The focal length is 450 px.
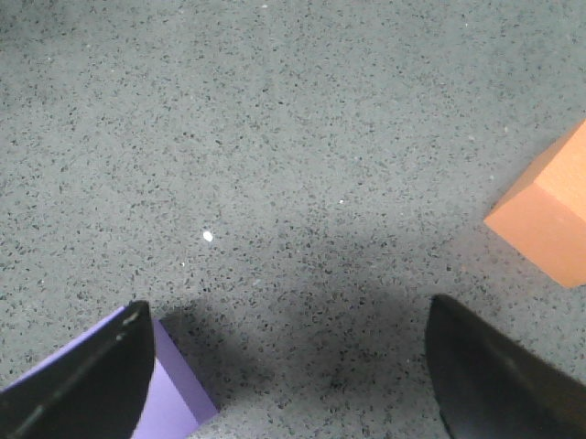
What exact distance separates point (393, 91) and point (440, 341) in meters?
0.237

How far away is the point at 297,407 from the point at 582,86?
283 millimetres

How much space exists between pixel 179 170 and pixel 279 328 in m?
0.115

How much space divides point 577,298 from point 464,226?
7.3 cm

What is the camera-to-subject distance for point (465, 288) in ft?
0.862

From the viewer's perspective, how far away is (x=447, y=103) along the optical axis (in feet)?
1.000

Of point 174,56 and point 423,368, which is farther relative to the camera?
point 174,56

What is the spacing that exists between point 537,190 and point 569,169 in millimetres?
18

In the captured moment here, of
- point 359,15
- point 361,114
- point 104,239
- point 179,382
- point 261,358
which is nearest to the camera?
point 179,382

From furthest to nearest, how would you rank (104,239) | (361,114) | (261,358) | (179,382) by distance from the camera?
(361,114) → (104,239) → (261,358) → (179,382)

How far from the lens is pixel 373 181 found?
0.284 m

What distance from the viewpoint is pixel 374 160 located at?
289 millimetres

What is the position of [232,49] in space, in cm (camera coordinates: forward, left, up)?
(31.5, 4.0, 11.1)

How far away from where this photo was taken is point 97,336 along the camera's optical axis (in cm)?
8.5

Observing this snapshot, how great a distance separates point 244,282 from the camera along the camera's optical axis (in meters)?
0.260

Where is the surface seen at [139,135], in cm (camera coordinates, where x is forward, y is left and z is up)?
(29.0, 9.6, 4.7)

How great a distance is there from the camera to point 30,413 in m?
0.064

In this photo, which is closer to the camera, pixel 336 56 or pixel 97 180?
pixel 97 180

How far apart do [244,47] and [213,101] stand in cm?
4.8

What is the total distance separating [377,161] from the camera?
28.9 cm

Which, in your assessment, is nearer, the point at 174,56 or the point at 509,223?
the point at 509,223

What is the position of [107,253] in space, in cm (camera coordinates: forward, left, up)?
(26.4, 10.6, -2.6)

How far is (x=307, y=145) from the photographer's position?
29.1 cm
